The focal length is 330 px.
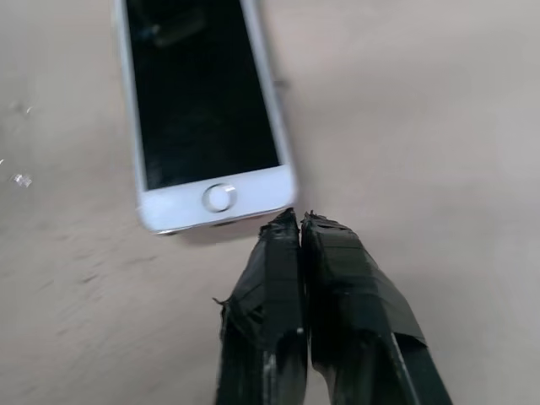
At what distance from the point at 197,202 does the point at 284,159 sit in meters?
0.037

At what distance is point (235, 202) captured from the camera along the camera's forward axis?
0.404ft

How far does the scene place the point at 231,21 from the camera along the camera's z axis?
0.139 meters

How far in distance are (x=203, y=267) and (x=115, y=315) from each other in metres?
0.036

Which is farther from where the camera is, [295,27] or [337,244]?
[295,27]

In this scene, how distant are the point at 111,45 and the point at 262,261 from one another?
12.8 cm

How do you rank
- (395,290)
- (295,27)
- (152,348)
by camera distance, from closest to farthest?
1. (395,290)
2. (152,348)
3. (295,27)

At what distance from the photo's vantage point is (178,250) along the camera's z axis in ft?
0.419

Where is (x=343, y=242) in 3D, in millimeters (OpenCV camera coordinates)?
(18, 9, 76)

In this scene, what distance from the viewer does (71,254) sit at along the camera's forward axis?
0.411 ft

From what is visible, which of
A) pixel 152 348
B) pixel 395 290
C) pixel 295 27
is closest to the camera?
pixel 395 290

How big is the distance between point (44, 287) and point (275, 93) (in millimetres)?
116

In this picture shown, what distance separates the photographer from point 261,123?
0.429 ft

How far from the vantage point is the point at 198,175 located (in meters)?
0.125

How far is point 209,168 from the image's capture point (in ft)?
0.413

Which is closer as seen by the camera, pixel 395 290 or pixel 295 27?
pixel 395 290

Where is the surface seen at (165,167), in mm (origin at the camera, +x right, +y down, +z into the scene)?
(-38, -13, 125)

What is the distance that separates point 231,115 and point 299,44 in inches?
1.87

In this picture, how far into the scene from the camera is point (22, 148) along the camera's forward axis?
13.2cm

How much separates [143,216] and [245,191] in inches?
1.51

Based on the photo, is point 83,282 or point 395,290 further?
point 83,282

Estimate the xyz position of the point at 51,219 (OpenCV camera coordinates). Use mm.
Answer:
(-84, 7, 127)

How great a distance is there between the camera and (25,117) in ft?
0.441
